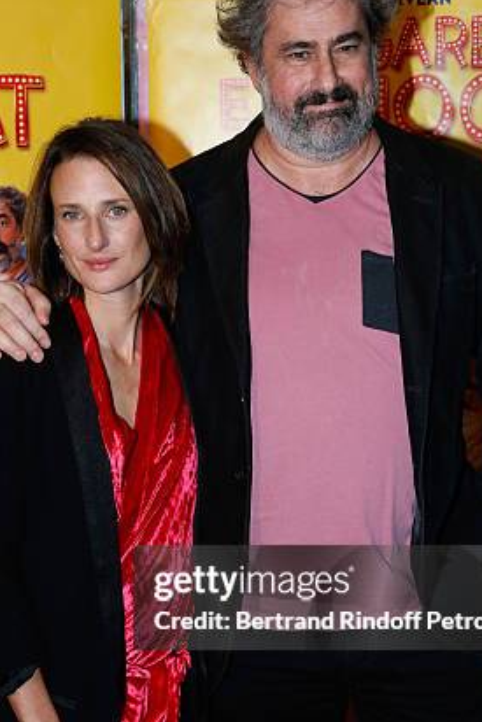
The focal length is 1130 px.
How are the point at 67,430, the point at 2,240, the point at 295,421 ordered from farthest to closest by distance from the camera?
the point at 2,240
the point at 295,421
the point at 67,430

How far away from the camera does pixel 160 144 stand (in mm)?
2659

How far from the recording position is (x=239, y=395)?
5.56ft

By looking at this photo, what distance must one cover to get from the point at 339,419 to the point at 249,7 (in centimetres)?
69

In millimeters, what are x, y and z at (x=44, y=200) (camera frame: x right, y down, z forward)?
(-272, -222, 1571)

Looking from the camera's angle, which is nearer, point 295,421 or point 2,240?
point 295,421

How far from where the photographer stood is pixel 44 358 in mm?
1474

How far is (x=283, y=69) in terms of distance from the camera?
1.79 meters

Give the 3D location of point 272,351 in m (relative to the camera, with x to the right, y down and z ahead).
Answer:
(0.05, -0.01, 1.73)

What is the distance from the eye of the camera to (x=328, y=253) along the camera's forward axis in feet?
5.74

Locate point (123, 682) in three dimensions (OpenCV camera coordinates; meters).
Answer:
(-0.16, 0.44, 1.52)

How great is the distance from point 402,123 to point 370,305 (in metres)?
1.04

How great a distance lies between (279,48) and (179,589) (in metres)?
0.85

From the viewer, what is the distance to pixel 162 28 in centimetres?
260

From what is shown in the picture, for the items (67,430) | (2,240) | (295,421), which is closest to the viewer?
(67,430)

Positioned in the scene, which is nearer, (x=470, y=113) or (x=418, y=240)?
(x=418, y=240)

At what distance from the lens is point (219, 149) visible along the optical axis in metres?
1.90

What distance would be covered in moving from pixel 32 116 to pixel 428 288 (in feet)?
3.83

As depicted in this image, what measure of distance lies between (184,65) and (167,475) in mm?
1367

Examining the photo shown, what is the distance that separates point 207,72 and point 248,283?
1.04 m

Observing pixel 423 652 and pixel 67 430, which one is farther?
pixel 423 652

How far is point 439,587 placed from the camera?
1802 mm

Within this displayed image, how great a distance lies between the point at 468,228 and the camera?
1.78 m
